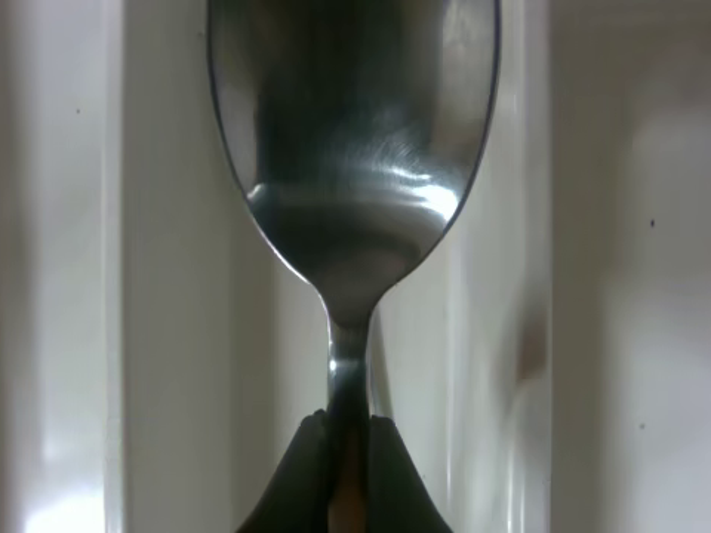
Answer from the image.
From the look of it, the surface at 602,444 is 0.154 m from the camera.
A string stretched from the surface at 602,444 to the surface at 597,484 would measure 0.013 m.
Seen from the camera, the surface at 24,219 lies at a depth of 0.176 m.
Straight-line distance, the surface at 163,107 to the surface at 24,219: 0.071 m.
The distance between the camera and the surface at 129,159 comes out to 0.174 m.
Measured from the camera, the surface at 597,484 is 0.154 m away.
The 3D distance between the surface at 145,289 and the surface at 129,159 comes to 0.048 m.
